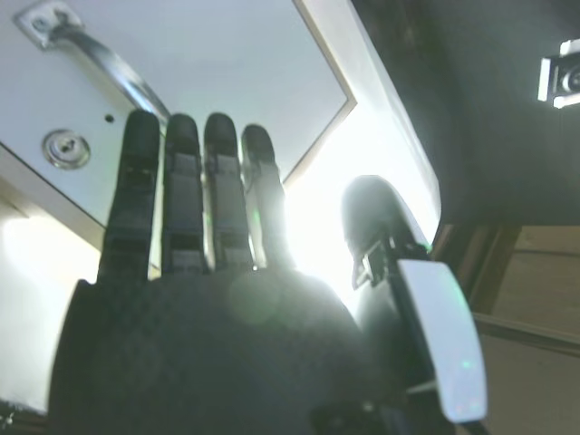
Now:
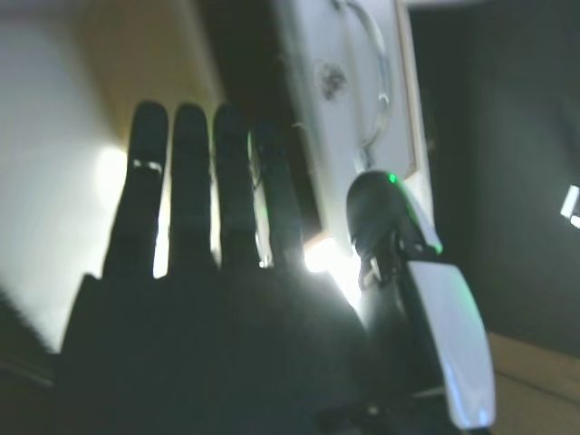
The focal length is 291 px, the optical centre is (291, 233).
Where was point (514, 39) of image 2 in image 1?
out of view
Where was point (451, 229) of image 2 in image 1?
[445, 134]
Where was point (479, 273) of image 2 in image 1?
[489, 170]
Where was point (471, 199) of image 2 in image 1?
[455, 95]
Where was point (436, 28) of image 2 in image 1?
out of view
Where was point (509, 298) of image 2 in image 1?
[529, 185]
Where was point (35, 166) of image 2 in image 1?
out of view
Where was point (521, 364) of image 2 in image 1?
[568, 235]
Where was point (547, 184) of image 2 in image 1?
[535, 48]
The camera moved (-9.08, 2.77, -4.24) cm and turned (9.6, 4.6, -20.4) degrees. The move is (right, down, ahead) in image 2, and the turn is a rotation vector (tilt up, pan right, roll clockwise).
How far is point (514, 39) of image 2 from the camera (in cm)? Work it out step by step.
Same point in image 1: out of view, so can't triangulate
Depth by eye ~ 55.4 cm
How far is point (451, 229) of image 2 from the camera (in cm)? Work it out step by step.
Same point in image 1: (445, 134)
Lens distortion: small
Without the rotation = (445, 134) rotated by (-9.6, -4.6, 20.4) degrees = (428, 239)
Parallax in x = 428 - 451 = -23 px
Pixels from centre = 428 - 291 = 137 px
Depth = (focal length * move right - pixels from centre * move ahead) / parallax = (291 * (-9.08) - 137 * (-4.24)) / (-23) = (-2642.28 - (-580.88)) / (-23) = -2061.4 / (-23) = 89.6 cm
